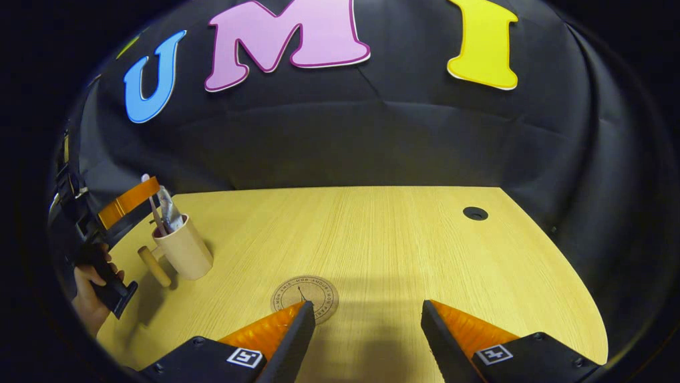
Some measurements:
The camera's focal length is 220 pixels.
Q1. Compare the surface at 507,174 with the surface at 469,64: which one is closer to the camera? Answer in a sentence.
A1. When the surface at 507,174 and the surface at 469,64 are compared by distance to the camera, the closer is the surface at 469,64.

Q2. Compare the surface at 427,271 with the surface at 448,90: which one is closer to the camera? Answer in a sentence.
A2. When the surface at 427,271 and the surface at 448,90 are compared by distance to the camera, the closer is the surface at 427,271.

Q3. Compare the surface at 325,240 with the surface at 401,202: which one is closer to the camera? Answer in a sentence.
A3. When the surface at 325,240 and the surface at 401,202 are compared by distance to the camera, the closer is the surface at 325,240.

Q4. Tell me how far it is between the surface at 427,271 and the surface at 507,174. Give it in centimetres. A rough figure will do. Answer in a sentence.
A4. The distance of the surface at 427,271 from the surface at 507,174 is about 39 cm.

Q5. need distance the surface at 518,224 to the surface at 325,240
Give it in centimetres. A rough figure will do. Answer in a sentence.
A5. The direct distance between the surface at 518,224 and the surface at 325,240 works out to 37 cm.

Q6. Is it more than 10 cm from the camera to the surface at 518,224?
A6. Yes.

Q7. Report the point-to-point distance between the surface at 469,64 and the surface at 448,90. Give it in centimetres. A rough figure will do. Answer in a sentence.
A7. distance from the surface at 469,64 to the surface at 448,90 is roughly 9 cm

